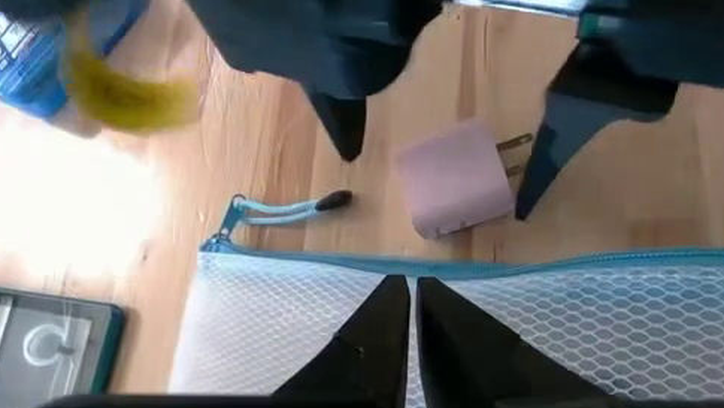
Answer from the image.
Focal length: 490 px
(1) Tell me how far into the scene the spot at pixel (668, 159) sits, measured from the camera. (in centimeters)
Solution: Close to 19.4 centimeters.
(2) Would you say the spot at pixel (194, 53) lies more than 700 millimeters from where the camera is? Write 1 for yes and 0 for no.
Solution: 0
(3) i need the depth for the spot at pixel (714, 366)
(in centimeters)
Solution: The camera is 17.1 centimeters from the spot at pixel (714, 366).
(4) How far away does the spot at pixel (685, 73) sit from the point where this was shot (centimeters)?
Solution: Looks like 10.5 centimeters.
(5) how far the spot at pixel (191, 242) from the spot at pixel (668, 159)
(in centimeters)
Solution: About 24.4 centimeters.
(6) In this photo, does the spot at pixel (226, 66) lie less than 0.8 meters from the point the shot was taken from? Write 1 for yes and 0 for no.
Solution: 1
